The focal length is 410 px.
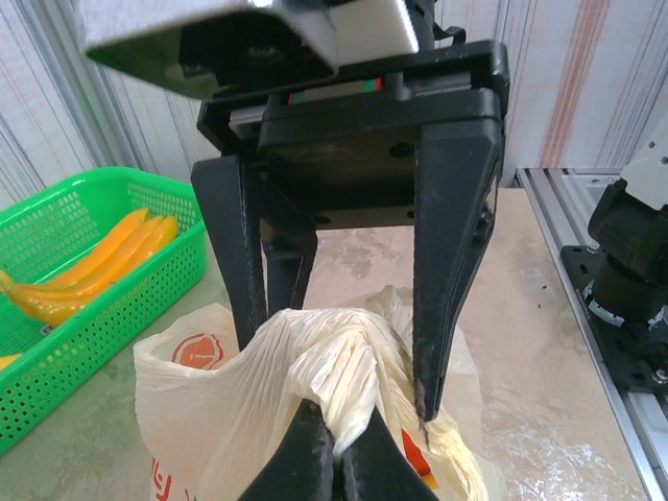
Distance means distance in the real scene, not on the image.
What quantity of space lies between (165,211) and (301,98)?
0.47 m

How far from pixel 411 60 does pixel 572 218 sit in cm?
55.4

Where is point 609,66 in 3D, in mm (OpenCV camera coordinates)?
(394, -256, 567)

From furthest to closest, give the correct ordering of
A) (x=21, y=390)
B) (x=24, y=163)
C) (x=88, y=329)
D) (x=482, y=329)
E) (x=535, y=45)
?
(x=24, y=163)
(x=535, y=45)
(x=482, y=329)
(x=88, y=329)
(x=21, y=390)

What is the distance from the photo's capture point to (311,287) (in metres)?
0.50

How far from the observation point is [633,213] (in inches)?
13.98

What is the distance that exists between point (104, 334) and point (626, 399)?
50.0 centimetres

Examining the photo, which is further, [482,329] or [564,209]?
[564,209]

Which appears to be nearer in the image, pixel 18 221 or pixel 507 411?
pixel 507 411

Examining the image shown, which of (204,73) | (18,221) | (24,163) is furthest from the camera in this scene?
(24,163)

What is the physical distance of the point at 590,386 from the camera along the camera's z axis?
1.227ft

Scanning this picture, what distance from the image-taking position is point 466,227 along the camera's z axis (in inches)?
4.10

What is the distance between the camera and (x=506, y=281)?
0.49 meters

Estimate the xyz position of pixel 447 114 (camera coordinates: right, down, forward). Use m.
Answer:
(0.031, -0.035, 0.106)

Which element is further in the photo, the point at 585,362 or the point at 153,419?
the point at 585,362

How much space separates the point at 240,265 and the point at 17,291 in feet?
1.30

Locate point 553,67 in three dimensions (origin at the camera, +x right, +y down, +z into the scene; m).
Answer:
(0.322, -0.259, 0.579)

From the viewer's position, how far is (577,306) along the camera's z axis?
0.45 meters

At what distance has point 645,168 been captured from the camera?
1.130 feet

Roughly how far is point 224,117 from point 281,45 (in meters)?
0.07

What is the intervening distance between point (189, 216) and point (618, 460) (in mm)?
507

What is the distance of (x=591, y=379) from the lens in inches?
14.98

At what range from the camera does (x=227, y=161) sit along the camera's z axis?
13.3 cm
